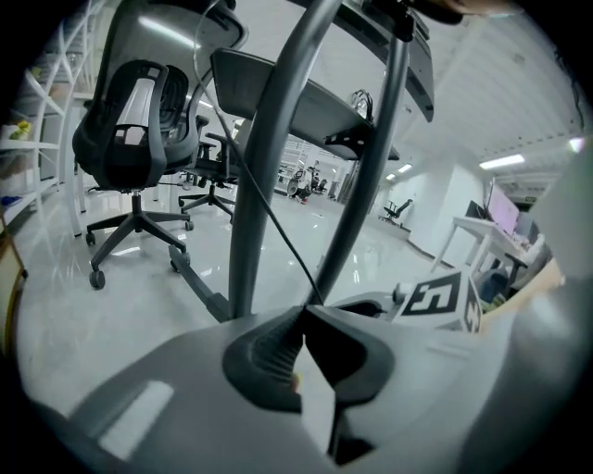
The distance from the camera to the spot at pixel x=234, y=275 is 20.9cm.
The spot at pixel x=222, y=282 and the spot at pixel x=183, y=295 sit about 16.4cm from each other.
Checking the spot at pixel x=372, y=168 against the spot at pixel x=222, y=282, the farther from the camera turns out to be the spot at pixel x=222, y=282.
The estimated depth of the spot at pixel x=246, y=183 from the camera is 16.0cm.
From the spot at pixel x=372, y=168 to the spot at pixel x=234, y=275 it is 30.8cm.
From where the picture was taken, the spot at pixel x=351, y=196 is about 25.9cm away.
